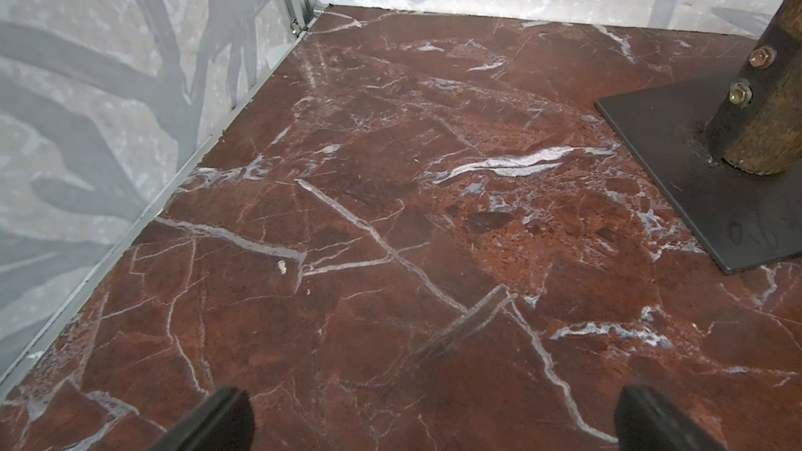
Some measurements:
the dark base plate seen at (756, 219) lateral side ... right
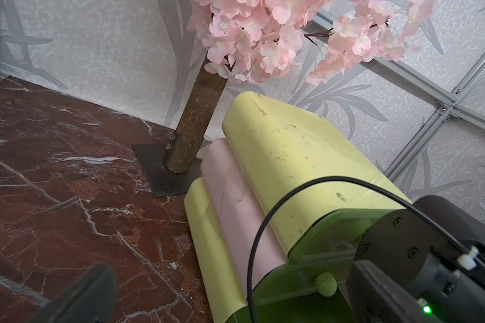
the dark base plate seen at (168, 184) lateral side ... left
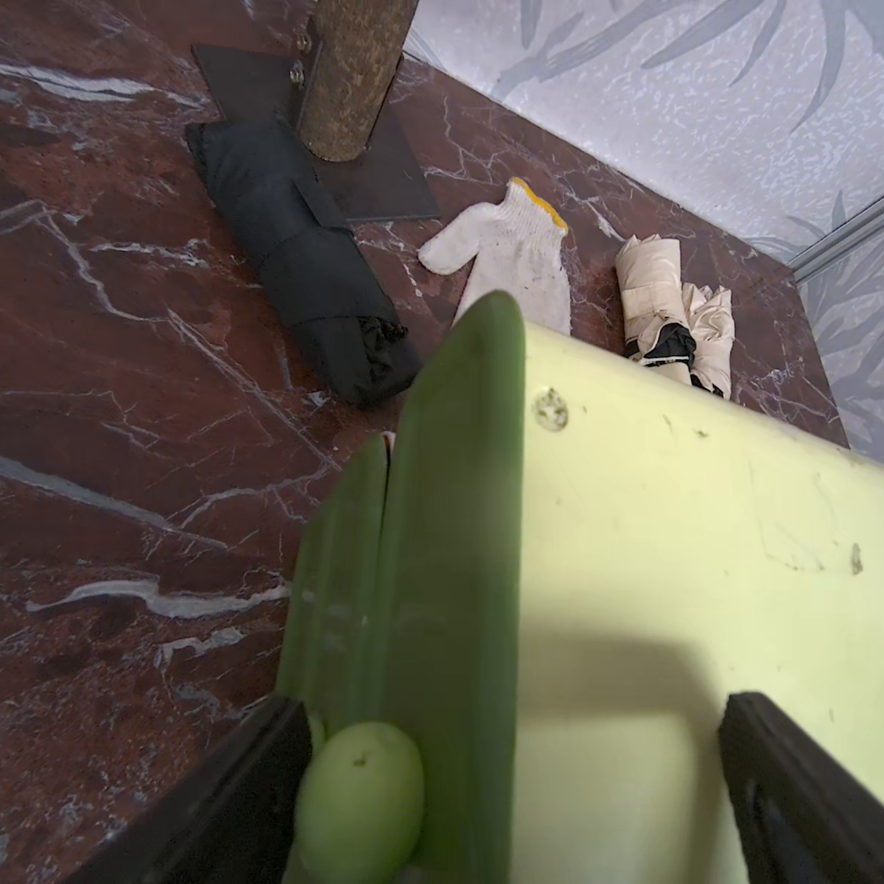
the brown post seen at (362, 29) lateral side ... left
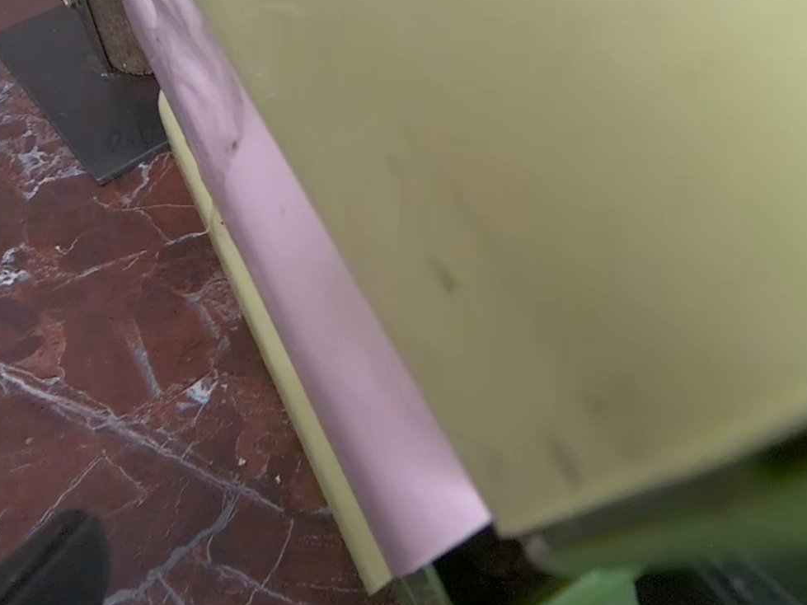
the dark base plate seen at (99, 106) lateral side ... left
